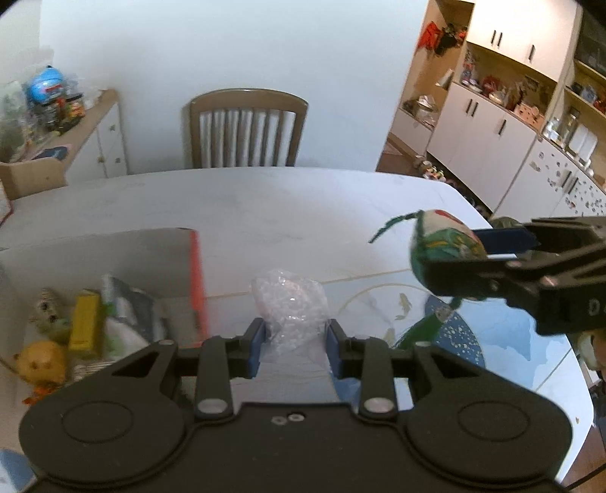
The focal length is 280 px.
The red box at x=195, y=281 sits 224 millimeters from the camera.
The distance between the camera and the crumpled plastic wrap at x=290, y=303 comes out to 151 millimeters.
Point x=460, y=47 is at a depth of 1893 millimeters.
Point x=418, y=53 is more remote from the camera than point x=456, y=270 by 2064 millimeters.
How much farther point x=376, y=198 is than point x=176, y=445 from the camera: 517 millimeters.
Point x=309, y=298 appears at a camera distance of 155 millimeters.
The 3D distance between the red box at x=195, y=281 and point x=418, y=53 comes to 3217 millimeters.
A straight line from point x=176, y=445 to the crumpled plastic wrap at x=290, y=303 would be 111 millimeters long.
